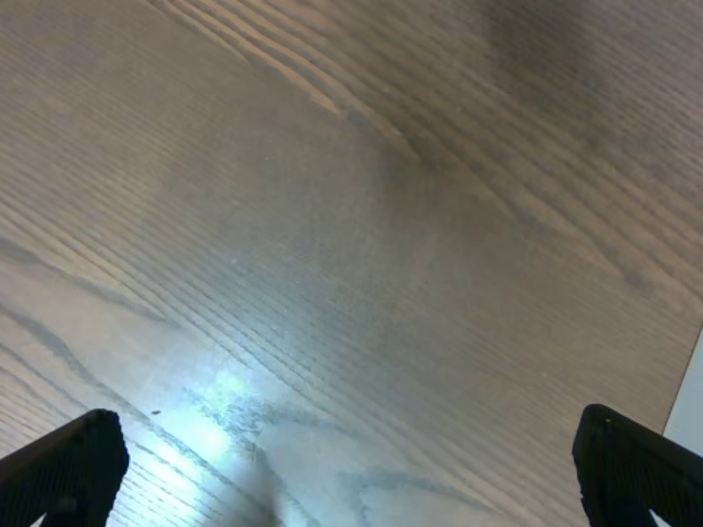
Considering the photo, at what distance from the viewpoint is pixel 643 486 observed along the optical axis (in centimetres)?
7.1

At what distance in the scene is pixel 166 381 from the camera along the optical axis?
0.32 m

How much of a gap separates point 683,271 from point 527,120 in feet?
0.49

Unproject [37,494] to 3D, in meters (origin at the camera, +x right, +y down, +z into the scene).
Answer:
(-0.050, 0.036, 0.073)

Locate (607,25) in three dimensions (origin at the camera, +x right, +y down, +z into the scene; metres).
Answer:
(0.175, -0.163, 0.329)

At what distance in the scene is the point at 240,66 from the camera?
0.32m

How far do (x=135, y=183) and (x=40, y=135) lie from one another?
0.07 metres

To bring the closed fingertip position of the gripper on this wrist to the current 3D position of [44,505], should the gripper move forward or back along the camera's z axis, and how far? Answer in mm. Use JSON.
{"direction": "back", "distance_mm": 20}

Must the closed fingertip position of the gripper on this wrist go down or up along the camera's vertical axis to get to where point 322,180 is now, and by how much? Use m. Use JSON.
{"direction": "up", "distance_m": 0.090}

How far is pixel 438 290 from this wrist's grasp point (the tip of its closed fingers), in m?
0.24

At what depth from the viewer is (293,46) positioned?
0.32 metres

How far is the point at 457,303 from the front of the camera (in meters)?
0.33

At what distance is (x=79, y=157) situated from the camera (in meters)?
0.32

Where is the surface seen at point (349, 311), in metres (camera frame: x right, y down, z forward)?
(-0.002, 0.032, 0.324)

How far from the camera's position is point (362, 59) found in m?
0.33

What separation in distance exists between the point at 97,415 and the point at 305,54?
0.29m

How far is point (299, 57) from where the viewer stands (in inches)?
12.76

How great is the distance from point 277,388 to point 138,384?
95 mm

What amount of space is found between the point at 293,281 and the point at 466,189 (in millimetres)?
133

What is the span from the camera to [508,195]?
1.074ft

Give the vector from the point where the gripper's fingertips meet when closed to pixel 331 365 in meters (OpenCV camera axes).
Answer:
(-0.010, 0.035, 0.228)

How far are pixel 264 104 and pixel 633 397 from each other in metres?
0.32
